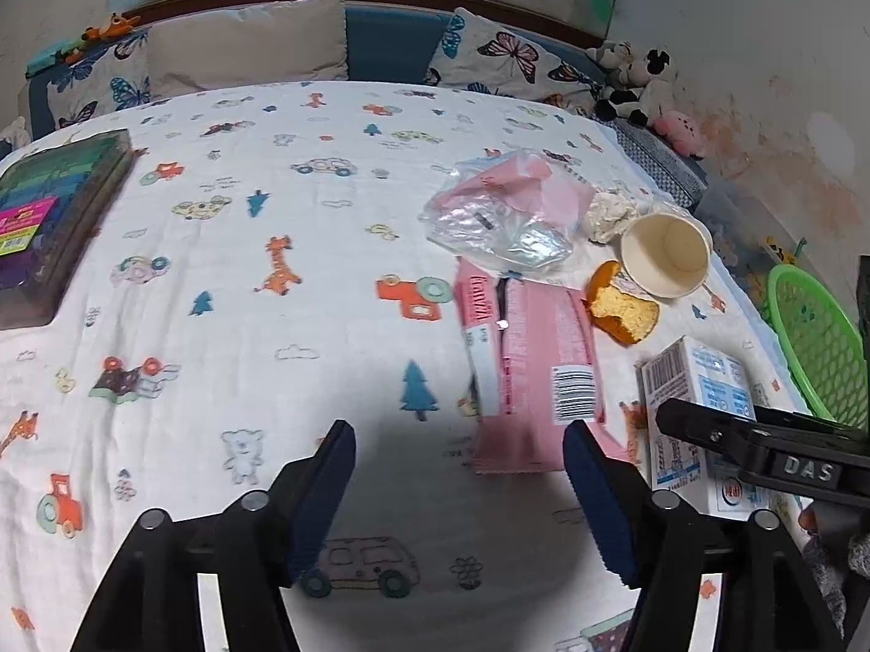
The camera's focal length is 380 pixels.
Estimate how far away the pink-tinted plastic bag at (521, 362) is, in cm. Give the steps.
True span ≈ 6.4 cm
Endpoints: (472, 367), (594, 355)
Span in the image = sqrt((594 - 472)^2 + (367 - 355)^2) = 123 px
Depth = focal length * true span / span in the image = 380 * 6.4 / 123 = 19.8 cm
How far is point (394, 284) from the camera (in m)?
0.221
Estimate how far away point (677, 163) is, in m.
0.961
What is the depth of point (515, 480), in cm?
16.7
